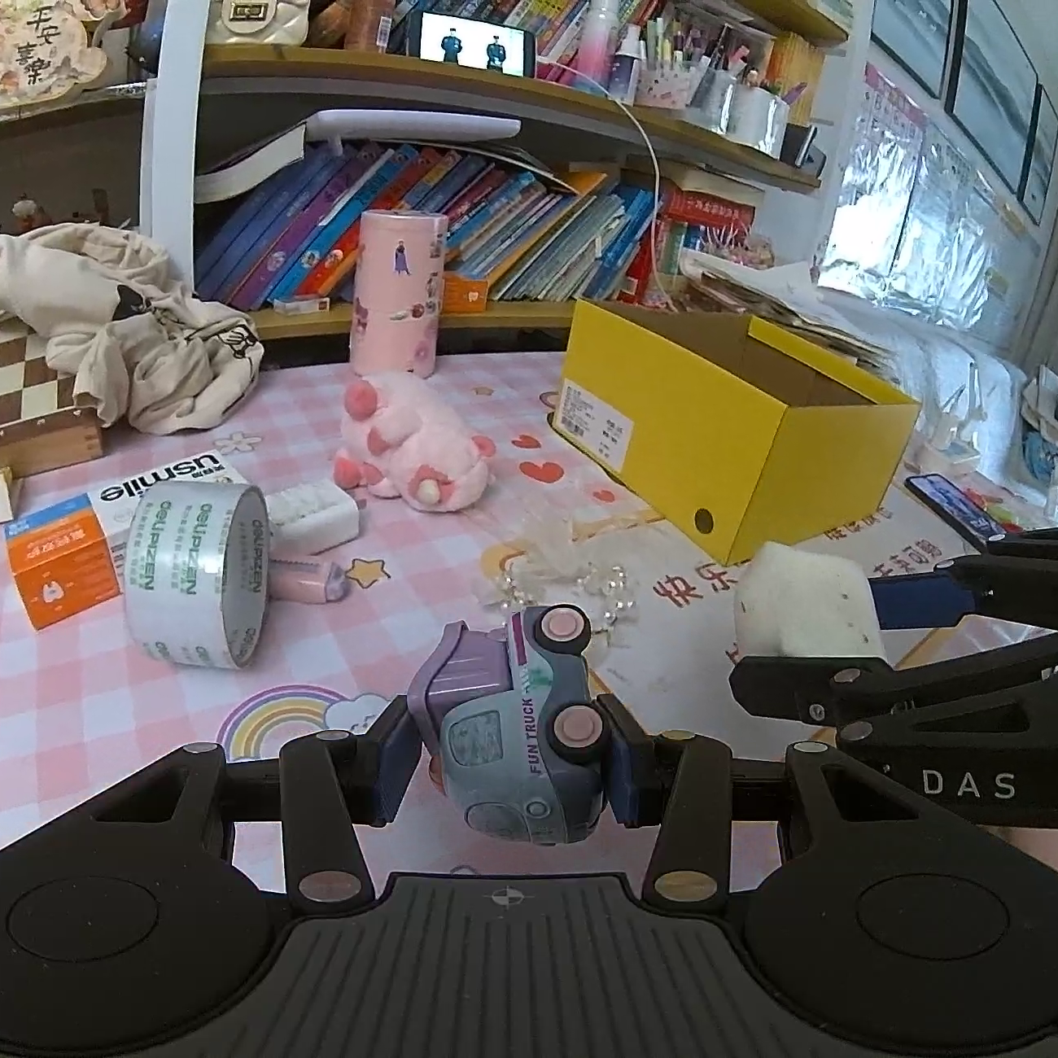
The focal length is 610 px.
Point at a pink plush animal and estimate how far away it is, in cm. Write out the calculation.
Position in the image: (412, 456)
Edge pixels: (341, 419), (488, 466)
Apparent size = sqrt((488 - 341)^2 + (466 - 419)^2) = 154 px
Physical size: about 9.8 cm
Depth = focal length * physical size / apparent size = 610 * 9.8 / 154 = 38.8 cm
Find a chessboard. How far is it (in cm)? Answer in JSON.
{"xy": [5, 391], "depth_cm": 32.7}
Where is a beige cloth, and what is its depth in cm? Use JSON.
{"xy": [127, 359], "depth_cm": 38.1}
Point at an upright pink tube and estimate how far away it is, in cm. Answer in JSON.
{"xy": [400, 294], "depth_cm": 50.9}
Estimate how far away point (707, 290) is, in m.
0.767
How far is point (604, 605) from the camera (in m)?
0.341
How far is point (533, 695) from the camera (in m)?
0.132
